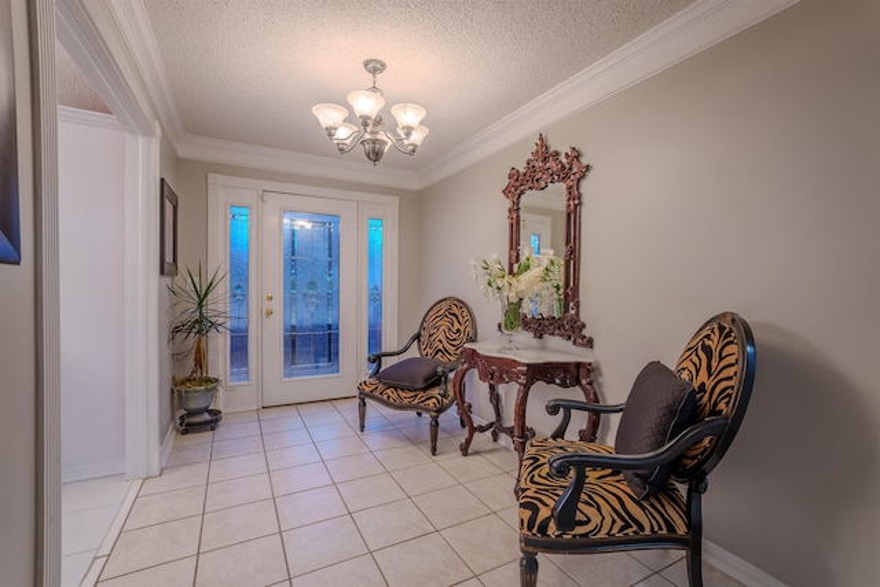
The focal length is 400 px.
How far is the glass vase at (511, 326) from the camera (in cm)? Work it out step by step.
Endpoints: (512, 299), (509, 349)
Physical size ≈ 34.6 cm
Size in pixels = √((512 - 509)² + (349 - 299)²) = 50 px
Distance = focal length × physical size / size in pixels = 400 × 34.6 / 50 = 276.8 cm
